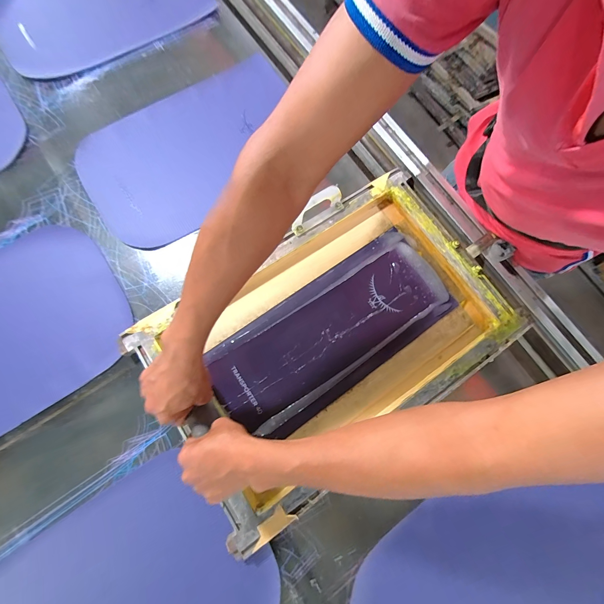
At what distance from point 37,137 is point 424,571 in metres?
1.114

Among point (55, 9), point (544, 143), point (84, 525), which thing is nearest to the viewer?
point (544, 143)

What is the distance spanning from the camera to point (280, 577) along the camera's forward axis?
1.476 feet

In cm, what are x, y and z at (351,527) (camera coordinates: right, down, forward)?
(8.5, 38.5, 47.1)

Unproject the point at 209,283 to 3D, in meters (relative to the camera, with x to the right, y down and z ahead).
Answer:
(-0.099, -0.020, 0.293)

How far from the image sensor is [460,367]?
509mm

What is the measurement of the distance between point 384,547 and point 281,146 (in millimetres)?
616

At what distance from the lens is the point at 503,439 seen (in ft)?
0.743

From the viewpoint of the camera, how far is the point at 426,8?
0.177 metres

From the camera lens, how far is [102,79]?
62.9 centimetres

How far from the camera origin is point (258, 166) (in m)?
0.249

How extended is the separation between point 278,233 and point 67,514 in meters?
0.571

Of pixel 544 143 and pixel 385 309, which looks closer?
pixel 544 143

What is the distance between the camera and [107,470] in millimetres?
472

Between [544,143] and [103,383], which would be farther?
[103,383]

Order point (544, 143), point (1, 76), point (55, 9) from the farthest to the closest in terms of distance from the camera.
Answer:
1. point (55, 9)
2. point (1, 76)
3. point (544, 143)

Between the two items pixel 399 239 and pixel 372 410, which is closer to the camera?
pixel 372 410

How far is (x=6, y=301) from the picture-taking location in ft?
1.656

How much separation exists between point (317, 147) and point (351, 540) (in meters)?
0.589

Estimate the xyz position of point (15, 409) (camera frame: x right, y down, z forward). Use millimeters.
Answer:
(-507, 189, 488)

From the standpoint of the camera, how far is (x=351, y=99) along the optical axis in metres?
0.218

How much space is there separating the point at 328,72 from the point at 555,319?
1.966 ft

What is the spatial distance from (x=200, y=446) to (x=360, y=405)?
0.288 metres
